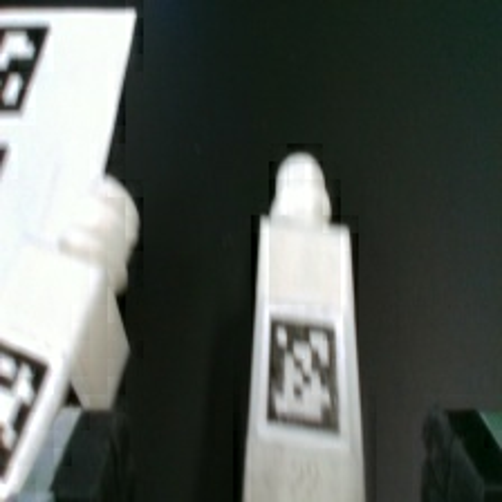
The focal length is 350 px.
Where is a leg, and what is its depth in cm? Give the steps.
Pixel: (303, 314)
Edge pixels: (254, 327), (355, 327)
Size in pixels = 355 - 254 = 101 px
Real size: about 2.9 cm
Depth = focal length * real size / size in pixels = 350 * 2.9 / 101 = 10.0 cm
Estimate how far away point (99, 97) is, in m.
0.185
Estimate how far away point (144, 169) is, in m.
0.167
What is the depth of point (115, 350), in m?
0.122
